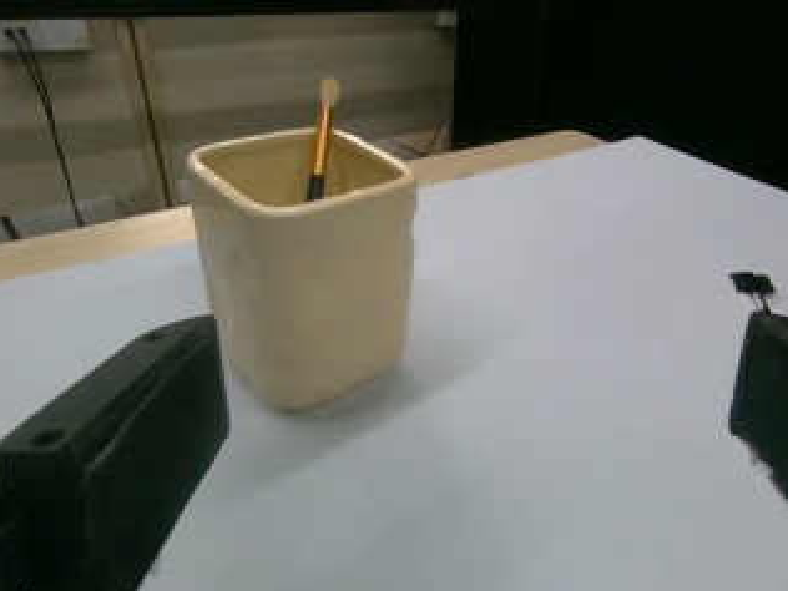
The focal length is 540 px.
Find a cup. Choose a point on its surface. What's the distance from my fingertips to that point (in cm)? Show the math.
Where the fingertips would meet: at (471, 334), depth ≈ 11.4 cm
Cup: at (307, 283), depth ≈ 21.7 cm
Forward = object depth - fingertip depth = 21.7 - 11.4 = 10.3 cm
Right of the fingertips ≈ -5.6 cm
Down from the fingertips ≈ -1.4 cm
Distance = √(forward² + right² + down²) = √(10.3² + (-5.6)² + (-1.4)²) = 11.8 cm
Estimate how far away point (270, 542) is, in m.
0.209
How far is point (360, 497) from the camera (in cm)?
22.8
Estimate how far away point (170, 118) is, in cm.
133.6
